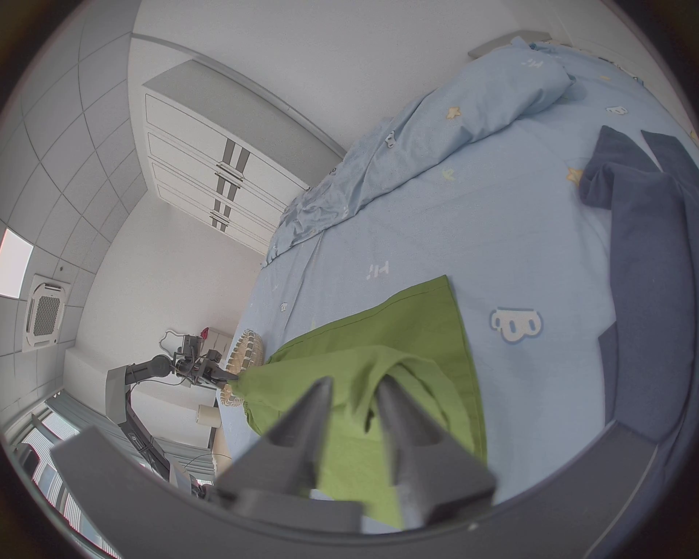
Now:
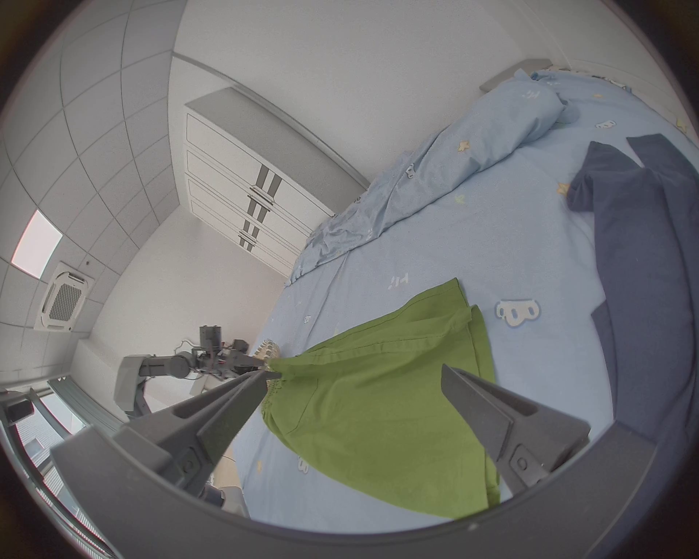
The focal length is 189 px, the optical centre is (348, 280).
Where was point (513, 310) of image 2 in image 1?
[511, 322]
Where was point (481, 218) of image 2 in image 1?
[474, 199]
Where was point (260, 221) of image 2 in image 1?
[231, 199]
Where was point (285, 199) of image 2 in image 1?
[255, 174]
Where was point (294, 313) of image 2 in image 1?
[271, 298]
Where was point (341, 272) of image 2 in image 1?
[316, 255]
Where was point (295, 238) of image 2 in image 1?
[269, 215]
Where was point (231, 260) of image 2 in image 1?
[206, 242]
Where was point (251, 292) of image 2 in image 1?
[230, 273]
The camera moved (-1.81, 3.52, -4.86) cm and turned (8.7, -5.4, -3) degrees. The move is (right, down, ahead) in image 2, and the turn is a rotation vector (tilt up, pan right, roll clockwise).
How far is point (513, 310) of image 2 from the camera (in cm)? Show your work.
In image 1: (511, 322)
Lens distortion: too large to triangulate
Estimated depth ≈ 17.0 cm
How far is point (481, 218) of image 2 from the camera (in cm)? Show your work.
In image 1: (474, 199)
Lens distortion: too large to triangulate
Estimated depth ≈ 27.9 cm
